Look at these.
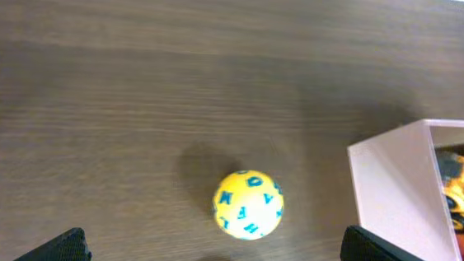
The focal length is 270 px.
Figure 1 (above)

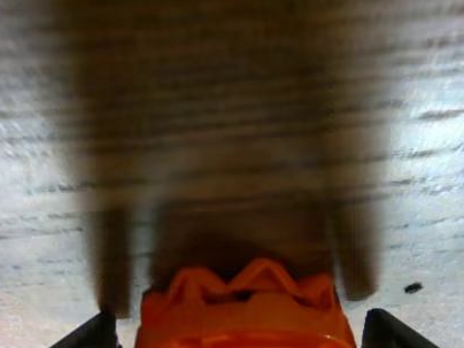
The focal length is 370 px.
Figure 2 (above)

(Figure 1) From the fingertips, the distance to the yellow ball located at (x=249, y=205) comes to 139 millimetres.
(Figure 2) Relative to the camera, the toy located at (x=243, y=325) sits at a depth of 66 millimetres.
